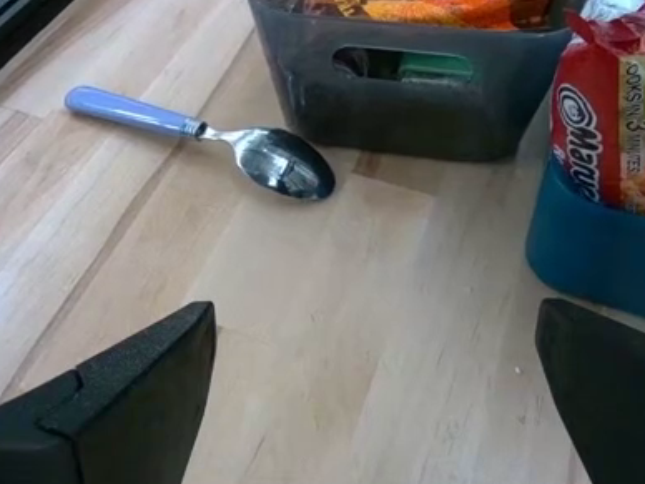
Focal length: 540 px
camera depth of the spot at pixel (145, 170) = 27.4 centimeters
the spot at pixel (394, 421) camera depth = 20.3 centimeters
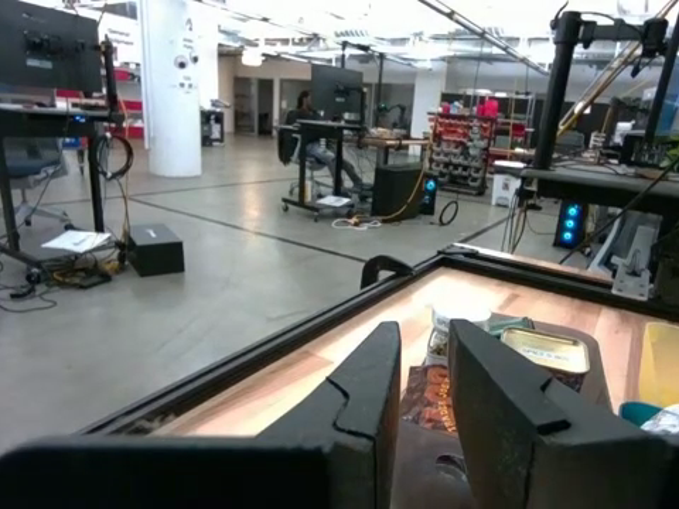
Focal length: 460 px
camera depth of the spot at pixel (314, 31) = 581.5 centimeters
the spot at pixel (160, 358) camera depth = 207.0 centimeters
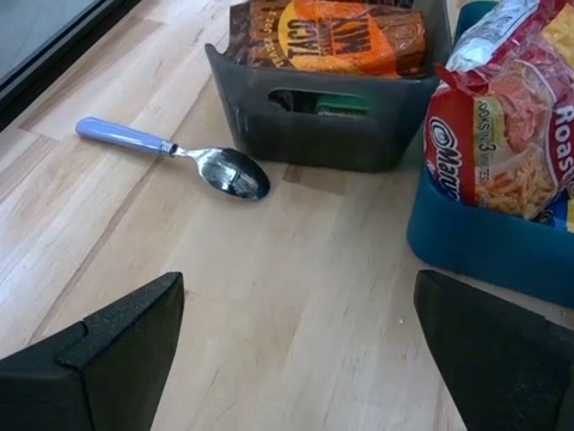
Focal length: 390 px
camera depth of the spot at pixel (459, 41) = 18.7 centimeters
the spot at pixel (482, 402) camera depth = 8.1 centimeters
